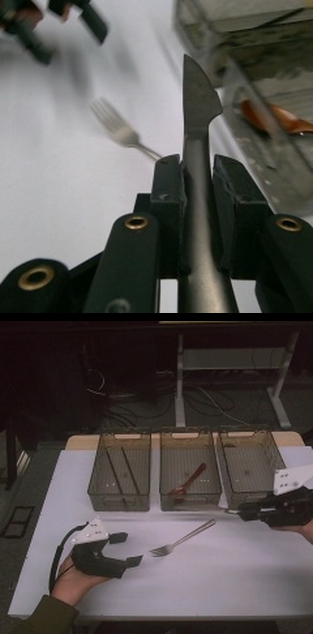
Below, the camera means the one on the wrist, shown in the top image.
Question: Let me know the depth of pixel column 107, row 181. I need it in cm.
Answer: 27.4 cm

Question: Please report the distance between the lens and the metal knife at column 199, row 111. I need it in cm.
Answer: 13.6 cm

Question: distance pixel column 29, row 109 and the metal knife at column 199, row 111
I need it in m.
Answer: 0.264 m

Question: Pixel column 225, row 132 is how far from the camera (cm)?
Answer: 30.6 cm

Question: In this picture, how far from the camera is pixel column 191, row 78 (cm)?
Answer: 14.6 cm

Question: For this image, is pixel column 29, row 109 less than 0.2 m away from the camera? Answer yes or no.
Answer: no

